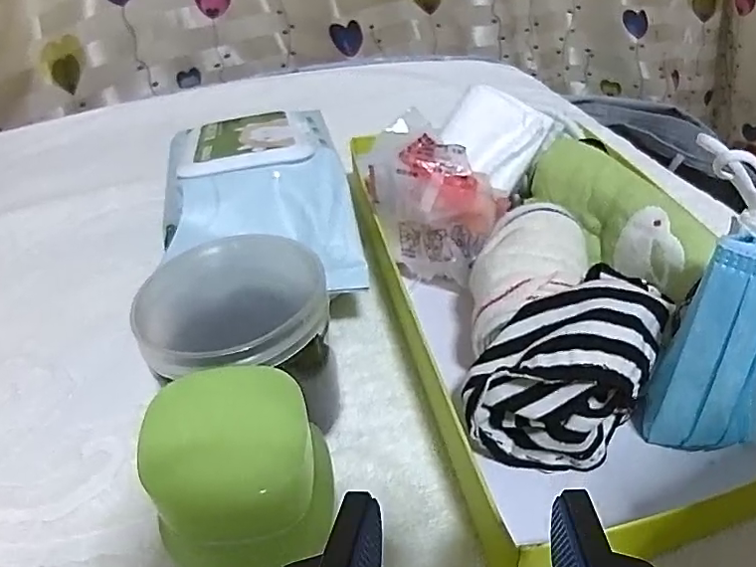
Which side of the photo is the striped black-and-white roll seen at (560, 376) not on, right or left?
left
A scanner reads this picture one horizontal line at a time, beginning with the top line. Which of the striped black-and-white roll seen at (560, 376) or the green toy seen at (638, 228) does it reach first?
the green toy
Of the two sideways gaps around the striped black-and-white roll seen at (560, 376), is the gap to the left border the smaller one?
no
